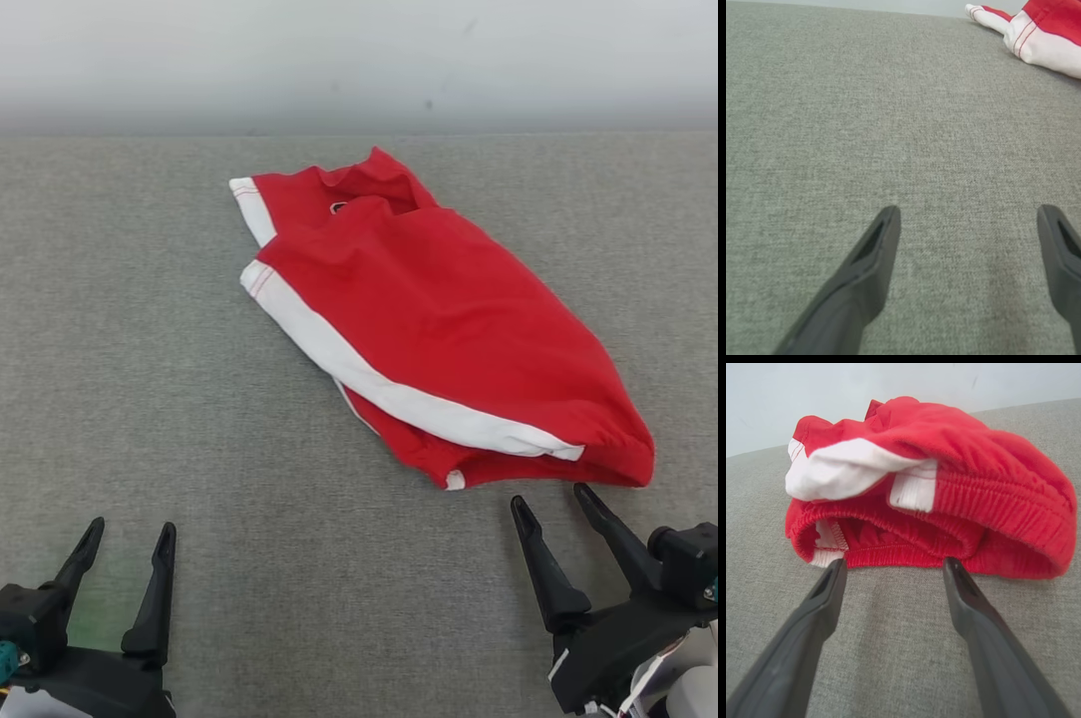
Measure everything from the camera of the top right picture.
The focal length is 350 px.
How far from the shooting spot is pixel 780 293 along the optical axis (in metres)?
0.116

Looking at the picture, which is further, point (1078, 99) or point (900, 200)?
point (1078, 99)

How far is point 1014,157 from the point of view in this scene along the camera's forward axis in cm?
16.2

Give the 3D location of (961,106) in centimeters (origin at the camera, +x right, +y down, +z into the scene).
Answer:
(3.2, -3.9, 19.1)

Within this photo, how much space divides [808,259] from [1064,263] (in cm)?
8.7

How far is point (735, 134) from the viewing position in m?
0.170

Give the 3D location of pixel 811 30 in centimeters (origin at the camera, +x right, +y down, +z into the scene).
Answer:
(-6.4, -10.4, 26.4)

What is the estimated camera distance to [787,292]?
11.6 cm

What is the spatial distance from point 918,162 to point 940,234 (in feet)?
0.131

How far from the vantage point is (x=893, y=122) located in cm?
17.8

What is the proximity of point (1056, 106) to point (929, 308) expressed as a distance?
0.146m

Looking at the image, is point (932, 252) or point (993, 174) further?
point (993, 174)

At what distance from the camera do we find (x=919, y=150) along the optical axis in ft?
0.535

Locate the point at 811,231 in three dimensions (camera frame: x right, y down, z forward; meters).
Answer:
(-0.034, 0.020, 0.133)

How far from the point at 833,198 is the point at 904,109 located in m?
0.068

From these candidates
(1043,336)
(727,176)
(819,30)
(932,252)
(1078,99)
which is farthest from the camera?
(819,30)

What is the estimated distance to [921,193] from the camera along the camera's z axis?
0.476 ft

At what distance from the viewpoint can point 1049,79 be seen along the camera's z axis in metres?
0.220

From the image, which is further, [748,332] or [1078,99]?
[1078,99]

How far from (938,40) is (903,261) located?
0.628ft

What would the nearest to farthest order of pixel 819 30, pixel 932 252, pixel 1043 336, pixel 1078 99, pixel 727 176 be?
pixel 1043 336, pixel 932 252, pixel 727 176, pixel 1078 99, pixel 819 30

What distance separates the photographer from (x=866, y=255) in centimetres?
8.9

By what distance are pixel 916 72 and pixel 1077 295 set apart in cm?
17.8
